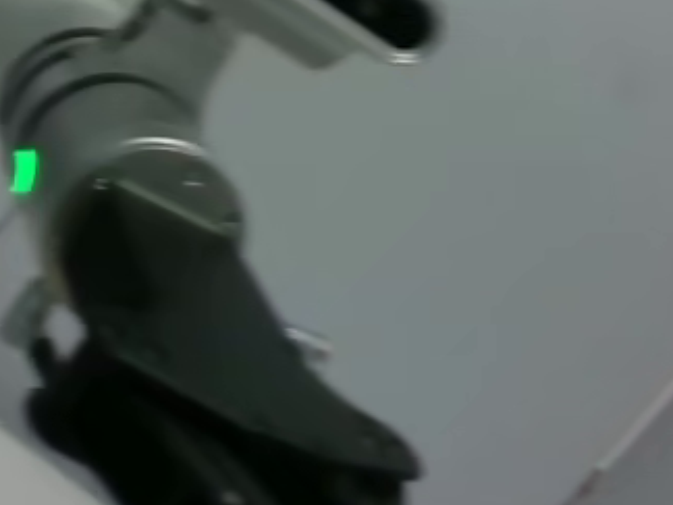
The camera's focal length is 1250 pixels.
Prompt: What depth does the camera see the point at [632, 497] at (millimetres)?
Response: ~988mm.

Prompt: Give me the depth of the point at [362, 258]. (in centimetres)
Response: ~91cm.

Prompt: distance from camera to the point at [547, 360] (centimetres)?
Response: ~99cm.

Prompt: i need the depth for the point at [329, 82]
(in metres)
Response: ~0.86m.

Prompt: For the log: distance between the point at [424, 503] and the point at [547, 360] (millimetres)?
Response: ~145mm.

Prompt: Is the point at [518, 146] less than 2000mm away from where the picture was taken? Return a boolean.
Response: True

